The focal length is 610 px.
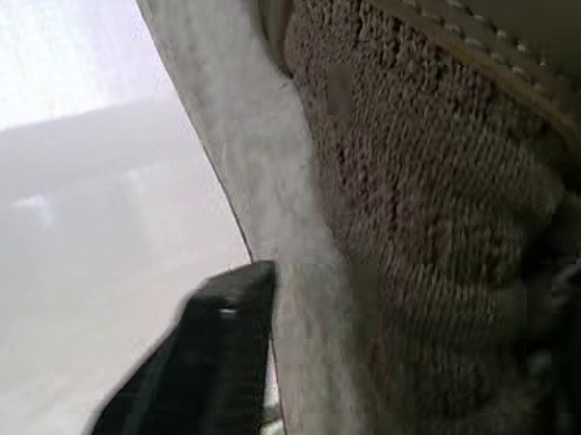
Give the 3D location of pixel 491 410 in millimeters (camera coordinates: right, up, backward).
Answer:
(28, -27, -81)

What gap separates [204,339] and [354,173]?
0.101 ft

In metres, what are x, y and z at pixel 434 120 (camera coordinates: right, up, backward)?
(0.018, 0.012, -0.075)

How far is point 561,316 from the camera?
0.085 m

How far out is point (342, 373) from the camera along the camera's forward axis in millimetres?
109

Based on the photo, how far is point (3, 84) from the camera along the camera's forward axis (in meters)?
0.484

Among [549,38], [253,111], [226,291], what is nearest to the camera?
[549,38]

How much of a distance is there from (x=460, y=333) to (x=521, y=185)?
0.021 m

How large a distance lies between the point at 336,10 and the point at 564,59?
3.3 centimetres

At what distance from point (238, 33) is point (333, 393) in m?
0.074

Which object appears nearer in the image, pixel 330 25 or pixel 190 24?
pixel 330 25

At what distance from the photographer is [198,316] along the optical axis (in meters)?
0.083

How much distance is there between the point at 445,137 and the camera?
0.074 m

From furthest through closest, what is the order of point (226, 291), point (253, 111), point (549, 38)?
point (253, 111) → point (226, 291) → point (549, 38)

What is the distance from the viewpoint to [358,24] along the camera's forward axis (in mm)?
82

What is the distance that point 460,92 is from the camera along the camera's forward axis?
0.072 m

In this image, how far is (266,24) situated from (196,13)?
2.1 centimetres

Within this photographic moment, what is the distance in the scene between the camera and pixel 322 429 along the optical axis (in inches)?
4.48

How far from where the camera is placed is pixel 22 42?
488 millimetres

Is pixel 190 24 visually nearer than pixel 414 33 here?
No

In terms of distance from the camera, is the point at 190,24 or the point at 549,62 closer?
the point at 549,62

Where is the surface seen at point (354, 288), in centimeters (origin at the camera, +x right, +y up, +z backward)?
(1.0, -1.1, -9.2)

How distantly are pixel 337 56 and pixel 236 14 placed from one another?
0.048 metres
